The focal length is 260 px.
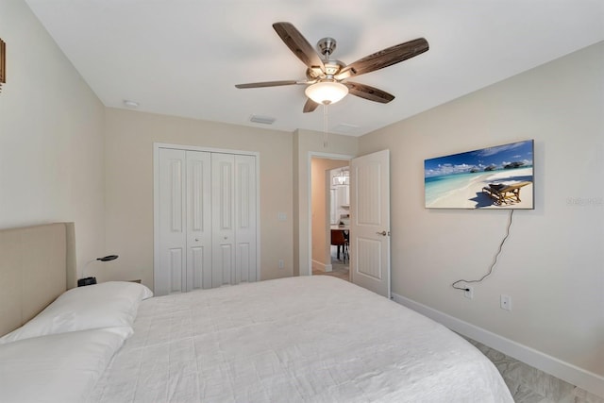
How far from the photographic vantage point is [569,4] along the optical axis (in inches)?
57.9

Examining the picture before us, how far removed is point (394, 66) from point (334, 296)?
1.86m

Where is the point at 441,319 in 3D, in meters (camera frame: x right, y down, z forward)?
(1.56, 1.32, 2.87)

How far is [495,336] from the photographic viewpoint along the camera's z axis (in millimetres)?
2391

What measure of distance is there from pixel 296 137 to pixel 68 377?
3.41 m

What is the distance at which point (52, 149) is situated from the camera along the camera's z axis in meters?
1.69

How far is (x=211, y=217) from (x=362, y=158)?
233 centimetres

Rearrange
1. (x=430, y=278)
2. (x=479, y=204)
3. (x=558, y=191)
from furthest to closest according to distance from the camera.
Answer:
(x=430, y=278)
(x=479, y=204)
(x=558, y=191)

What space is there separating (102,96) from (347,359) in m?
3.26

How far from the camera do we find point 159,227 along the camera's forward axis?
316 cm

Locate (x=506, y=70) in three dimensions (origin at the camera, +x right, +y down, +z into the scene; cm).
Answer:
(172, -111, 217)

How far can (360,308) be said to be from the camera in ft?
5.52

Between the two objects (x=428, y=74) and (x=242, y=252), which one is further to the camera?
(x=242, y=252)

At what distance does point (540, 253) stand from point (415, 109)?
1.87 meters

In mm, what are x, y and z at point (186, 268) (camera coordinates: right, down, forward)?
(-1478, 857, 3285)

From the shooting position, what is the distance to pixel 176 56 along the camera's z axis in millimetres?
1955

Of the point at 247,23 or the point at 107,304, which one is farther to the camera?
the point at 247,23

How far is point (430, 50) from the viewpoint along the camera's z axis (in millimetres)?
1872

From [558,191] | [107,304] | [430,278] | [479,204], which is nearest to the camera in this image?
[107,304]

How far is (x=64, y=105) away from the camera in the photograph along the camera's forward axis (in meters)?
1.89

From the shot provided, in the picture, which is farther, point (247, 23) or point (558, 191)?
point (558, 191)

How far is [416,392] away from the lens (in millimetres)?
969

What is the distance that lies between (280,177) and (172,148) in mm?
1481
